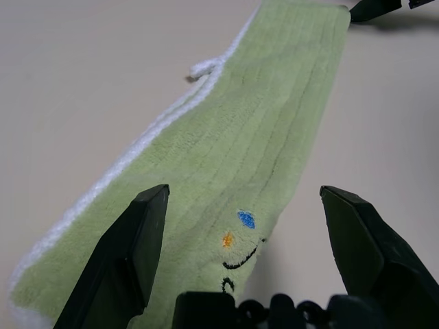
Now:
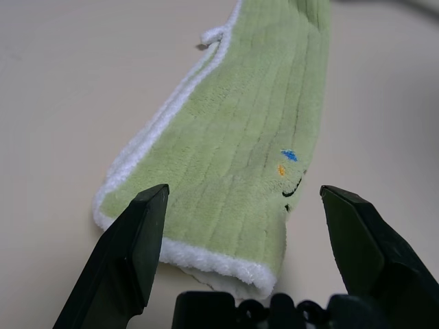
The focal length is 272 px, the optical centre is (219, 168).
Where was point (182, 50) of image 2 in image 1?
[171, 81]
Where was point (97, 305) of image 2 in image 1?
on the gripper
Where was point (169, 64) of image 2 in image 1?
[156, 97]
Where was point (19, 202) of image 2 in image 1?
out of view
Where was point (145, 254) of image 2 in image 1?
on the gripper
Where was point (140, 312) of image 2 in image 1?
on the gripper
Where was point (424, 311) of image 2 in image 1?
on the gripper
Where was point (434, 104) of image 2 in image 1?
out of view
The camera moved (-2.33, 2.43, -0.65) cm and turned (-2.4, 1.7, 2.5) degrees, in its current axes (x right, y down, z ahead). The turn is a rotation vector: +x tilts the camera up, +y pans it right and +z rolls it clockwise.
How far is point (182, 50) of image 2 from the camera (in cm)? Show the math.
Same point in image 1: (171, 81)
Lens distortion: small
Corrected for the turn = (171, 81) rotated by (2.4, -1.7, -2.5) degrees = (158, 70)
Shift in x = 158 − 182 = -24 px
Pixels from centre = 158 − 219 = -61 px
Depth = (focal length × move right − pixels from centre × move ahead) ÷ shift = (272 × (-2.33) − (-61) × (-0.65)) ÷ (-24) = (-633.76 − 39.65) ÷ (-24) = -673.41 ÷ (-24) = 28.1 cm
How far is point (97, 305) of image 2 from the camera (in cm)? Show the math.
Same point in image 1: it moves with the camera, so can't triangulate
Depth ≈ 6.7 cm
